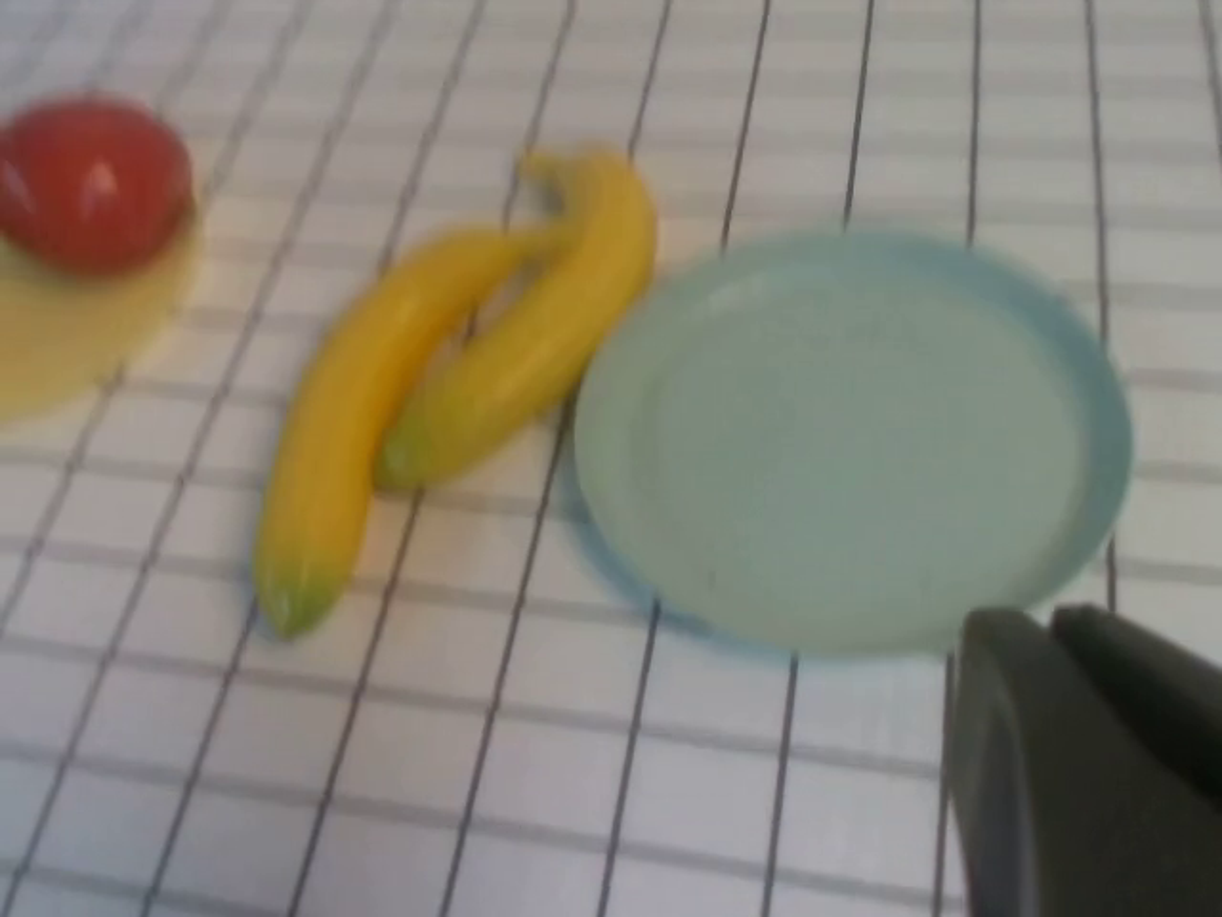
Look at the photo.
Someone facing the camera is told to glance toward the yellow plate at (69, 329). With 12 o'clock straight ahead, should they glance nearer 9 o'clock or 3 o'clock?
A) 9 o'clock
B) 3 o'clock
B
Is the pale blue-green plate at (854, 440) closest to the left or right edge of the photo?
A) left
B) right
B
